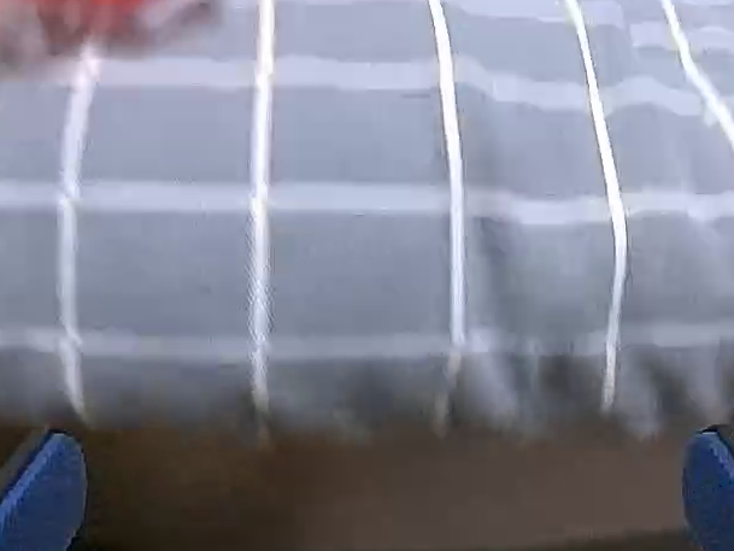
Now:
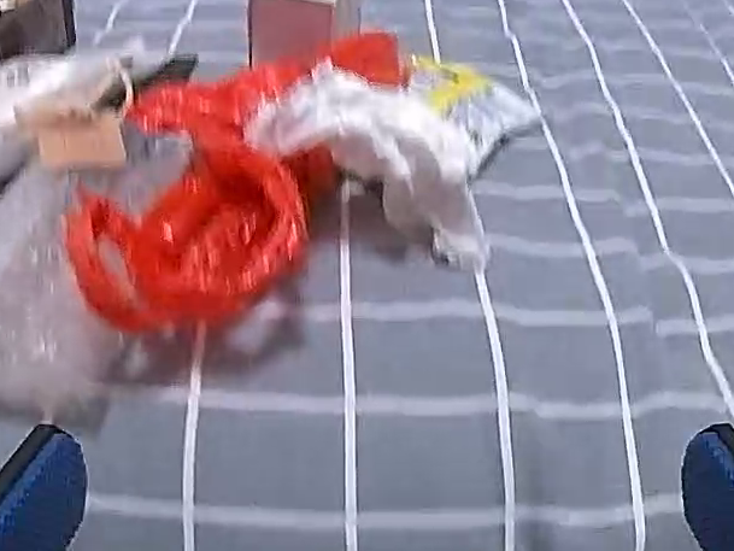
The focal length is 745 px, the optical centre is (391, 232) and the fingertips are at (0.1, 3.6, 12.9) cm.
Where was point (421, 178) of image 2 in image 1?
out of view
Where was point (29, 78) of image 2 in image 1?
out of view
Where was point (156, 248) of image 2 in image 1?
out of view
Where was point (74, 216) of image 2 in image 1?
out of view
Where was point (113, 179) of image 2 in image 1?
out of view
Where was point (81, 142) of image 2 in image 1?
out of view
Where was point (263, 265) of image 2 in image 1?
out of view
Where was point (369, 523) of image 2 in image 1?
[282, 201]
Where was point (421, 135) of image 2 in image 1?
out of view
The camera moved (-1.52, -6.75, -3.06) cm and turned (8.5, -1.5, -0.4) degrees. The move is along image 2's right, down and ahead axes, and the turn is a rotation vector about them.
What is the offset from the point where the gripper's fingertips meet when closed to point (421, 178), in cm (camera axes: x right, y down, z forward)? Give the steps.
Same point in image 1: out of view, so can't triangulate
Depth ≈ 25.6 cm
Right of the camera = (x - centre x) × depth / focal length = (421 - 391) × 25.6 / 745 = 1.0 cm
Down from the camera = (y - centre y) × depth / focal length = (178 - 232) × 25.6 / 745 = -1.9 cm
Offset = (right, down, depth) - fingertips = (1.0, -1.9, 25.6) - (0.1, 3.6, 12.9) = (0.9, -5.5, 12.7) cm
If I closed now, would that point be between the fingertips? no
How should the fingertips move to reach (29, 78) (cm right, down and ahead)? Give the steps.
Same point in image 1: out of view, so can't triangulate
Depth ≈ 30.7 cm
Right of the camera ≈ -16.6 cm
Down from the camera ≈ -7.0 cm
Offset = (right, down, depth) - fingertips = (-16.6, -7.0, 30.7) - (0.1, 3.6, 12.9) = (-16.7, -10.6, 17.8) cm
If I closed now, would that point be between the fingertips? no
